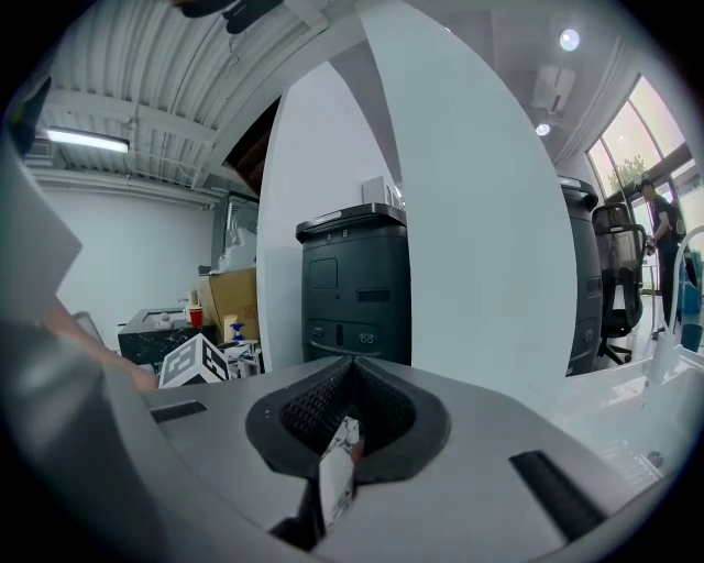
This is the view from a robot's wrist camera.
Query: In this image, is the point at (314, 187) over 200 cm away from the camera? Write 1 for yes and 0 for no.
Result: 0
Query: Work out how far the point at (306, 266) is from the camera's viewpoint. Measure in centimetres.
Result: 76.5
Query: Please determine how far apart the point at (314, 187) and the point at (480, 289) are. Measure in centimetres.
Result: 126.7
